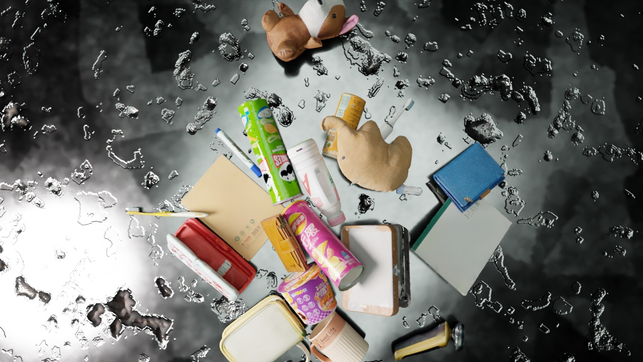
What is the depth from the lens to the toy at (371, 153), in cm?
97.9
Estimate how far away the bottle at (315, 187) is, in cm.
101.3
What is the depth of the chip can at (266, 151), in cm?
101.9
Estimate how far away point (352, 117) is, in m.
0.994
